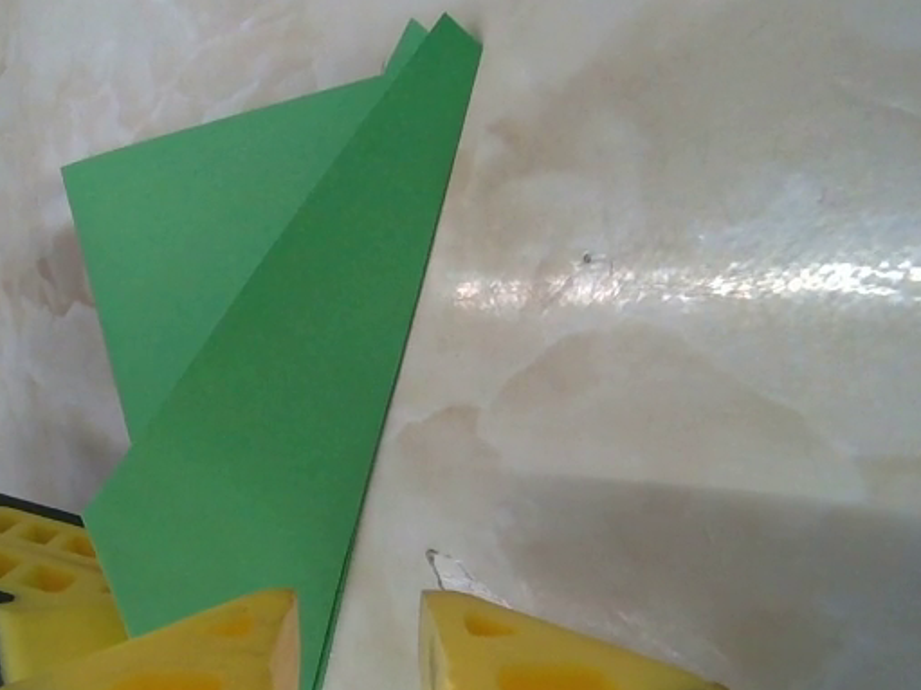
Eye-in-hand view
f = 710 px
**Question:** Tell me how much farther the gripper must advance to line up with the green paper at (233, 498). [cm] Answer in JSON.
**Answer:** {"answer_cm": 4.3}

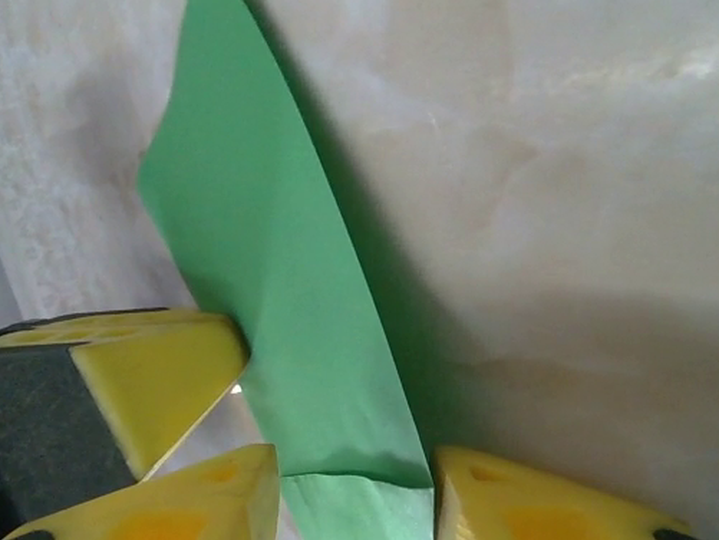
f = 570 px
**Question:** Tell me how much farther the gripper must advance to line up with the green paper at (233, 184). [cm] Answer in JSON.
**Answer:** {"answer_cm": 5.4}

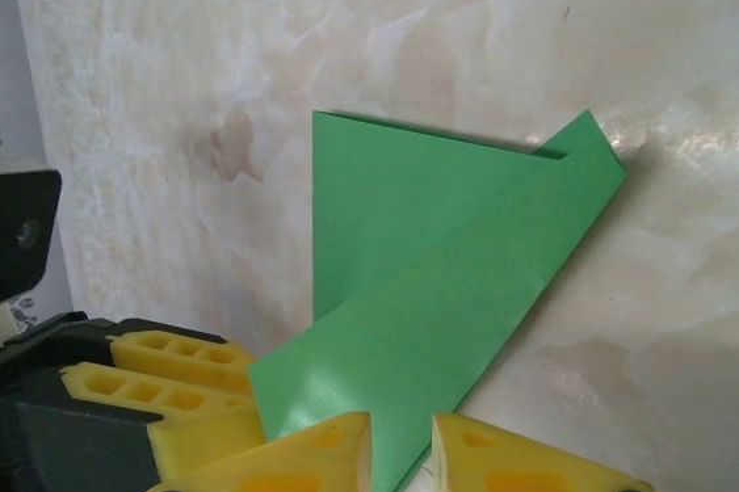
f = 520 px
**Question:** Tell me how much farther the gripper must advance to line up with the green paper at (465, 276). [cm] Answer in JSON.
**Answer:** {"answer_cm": 2.1}

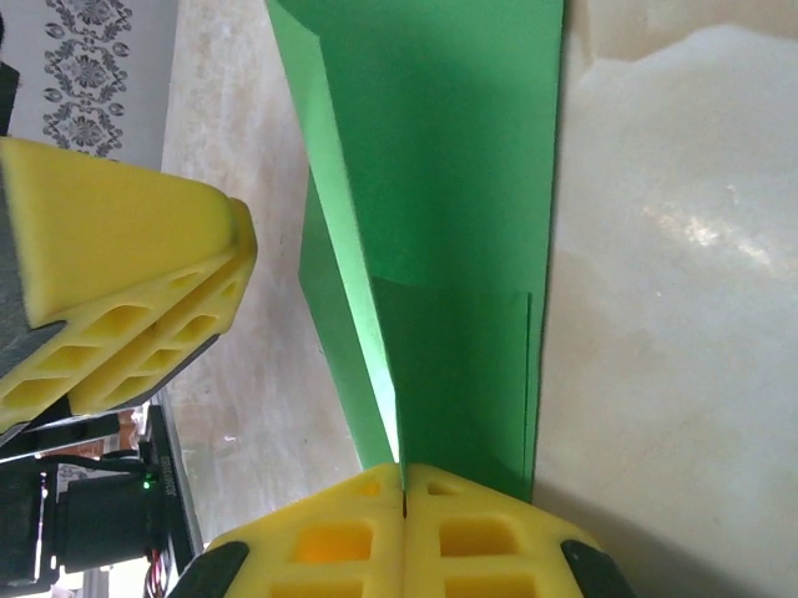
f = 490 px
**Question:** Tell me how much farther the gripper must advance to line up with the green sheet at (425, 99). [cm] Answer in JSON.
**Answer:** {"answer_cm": 3.0}

